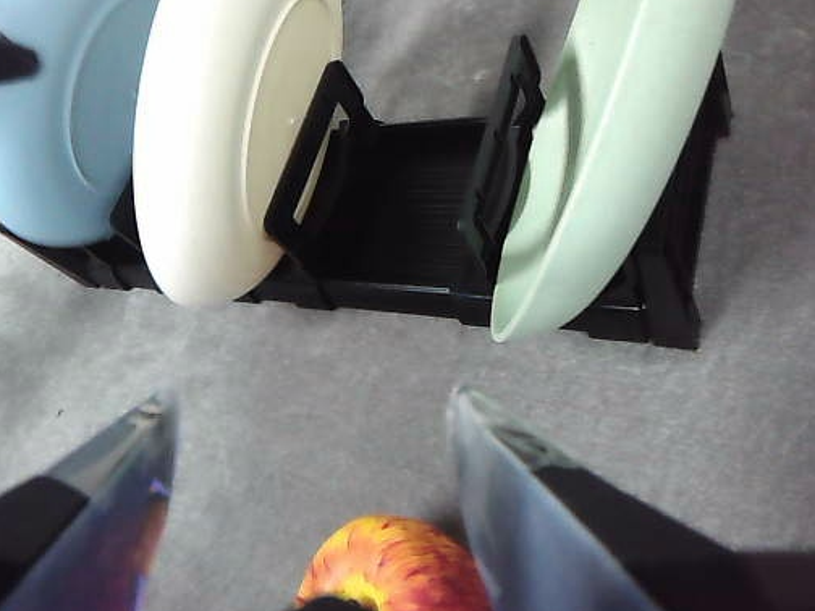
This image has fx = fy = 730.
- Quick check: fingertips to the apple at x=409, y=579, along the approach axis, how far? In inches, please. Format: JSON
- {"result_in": 2.8}
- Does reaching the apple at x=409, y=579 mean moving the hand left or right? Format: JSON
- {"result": "right"}
